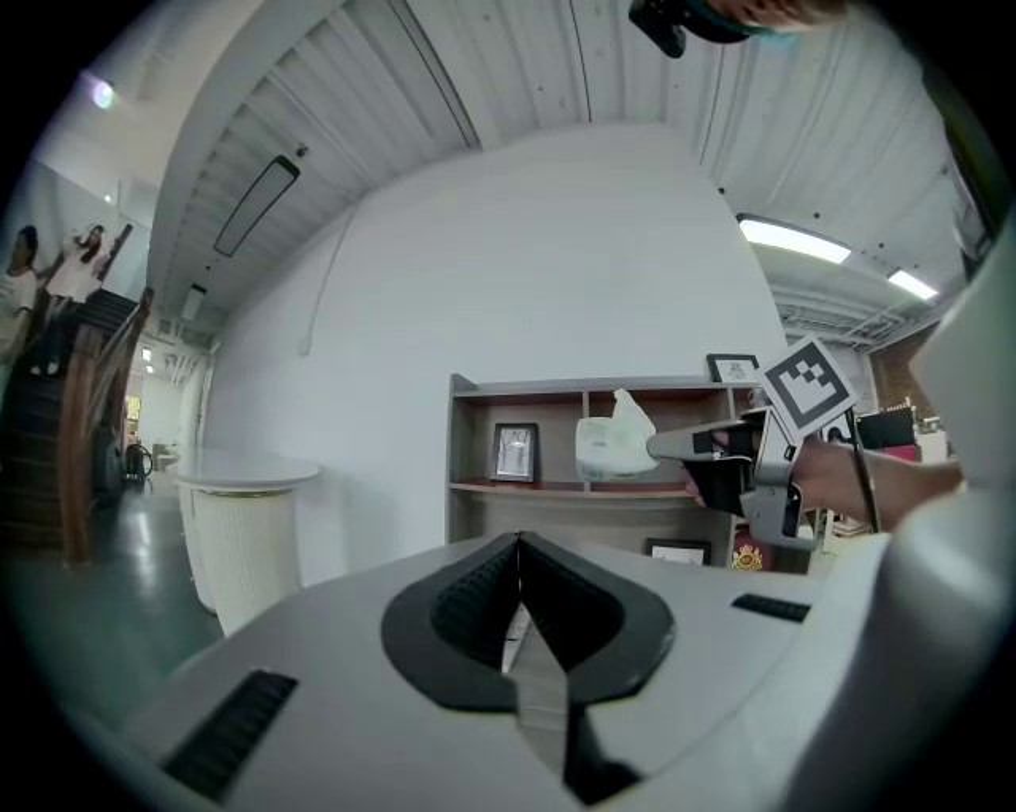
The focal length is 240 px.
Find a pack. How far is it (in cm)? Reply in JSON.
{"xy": [615, 441], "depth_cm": 27.0}
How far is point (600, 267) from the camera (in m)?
0.643
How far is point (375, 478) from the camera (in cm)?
75.5
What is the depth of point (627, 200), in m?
0.653
